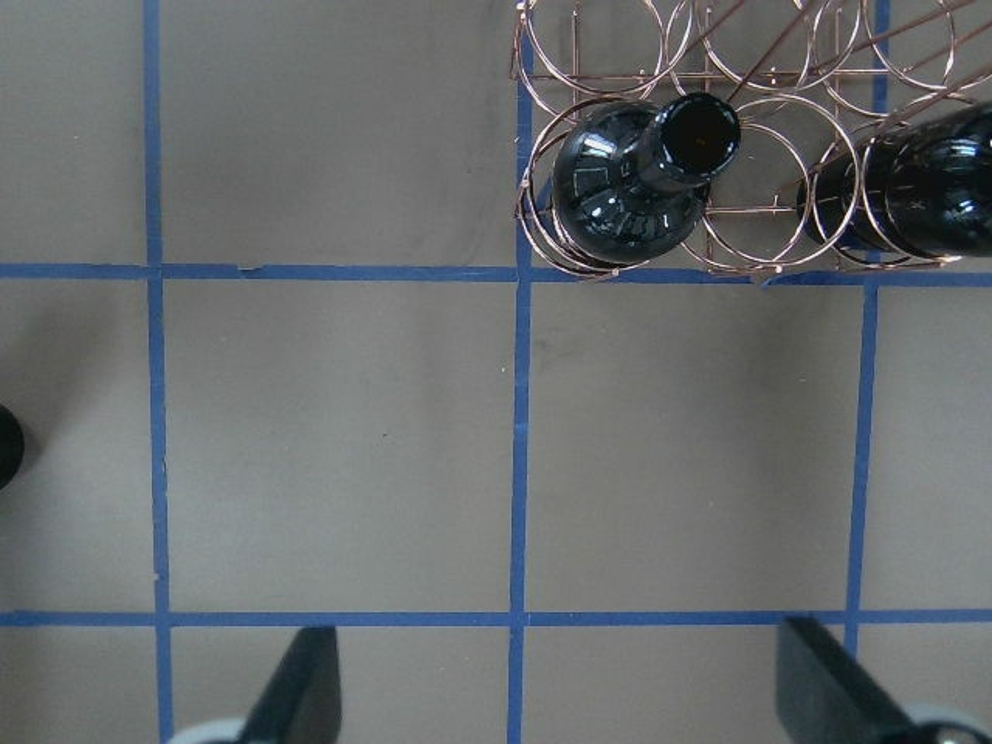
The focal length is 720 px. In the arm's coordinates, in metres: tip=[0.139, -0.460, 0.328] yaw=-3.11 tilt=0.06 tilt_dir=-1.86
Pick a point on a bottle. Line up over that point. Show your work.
Bottle: pixel (639, 163)
Spot straight below the gripper: (509, 442)
Error right in the picture ≈ 0.043 m
Error up in the picture ≈ 0.132 m
Picture right, in the arm's axes = (cos(yaw), sin(yaw)) = (cos(-3.11), sin(-3.11)) = (-1.000, -0.032)
Picture up, in the arm's axes = (-sin(yaw), cos(yaw)) = (0.032, -1.000)
Move = error right × picture right + error up × picture up = 0.043 × (-1.000, -0.032) + 0.132 × (0.032, -1.000) = (-0.039, -0.133) m
Target = tip + move = (0.139, -0.460) + (-0.039, -0.133) = (0.100, -0.593) m
Distance to move = √((-0.039)² + (-0.133)²) = 0.139 m
Lined up to begin with (within 0.02 m)? 0.139 ≥ 0.02, so no
